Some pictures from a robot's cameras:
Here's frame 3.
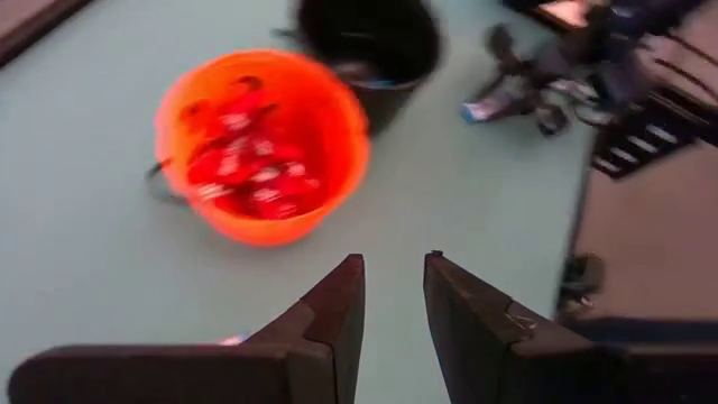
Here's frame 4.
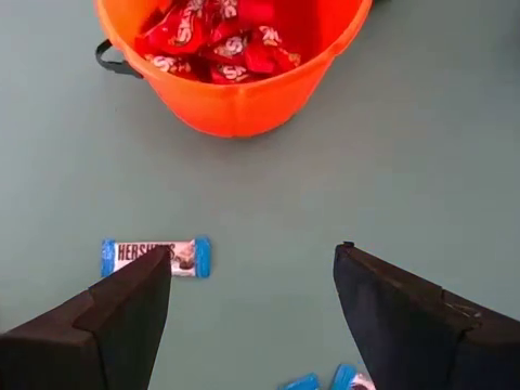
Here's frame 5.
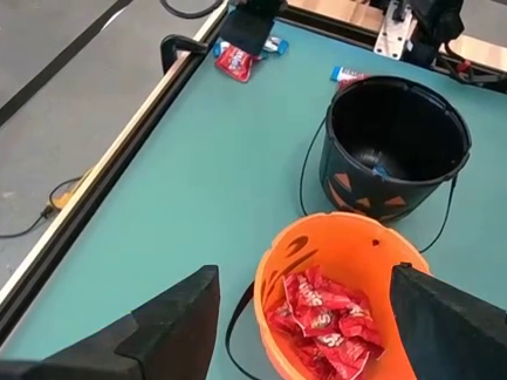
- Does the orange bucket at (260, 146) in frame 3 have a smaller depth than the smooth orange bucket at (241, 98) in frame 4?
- no
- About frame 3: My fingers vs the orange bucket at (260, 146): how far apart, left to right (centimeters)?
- left: 12.1 cm
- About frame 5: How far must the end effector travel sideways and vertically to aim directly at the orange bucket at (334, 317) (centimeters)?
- right: 5.8 cm / down: 19.8 cm
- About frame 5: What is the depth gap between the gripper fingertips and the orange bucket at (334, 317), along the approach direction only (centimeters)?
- 26.5 cm
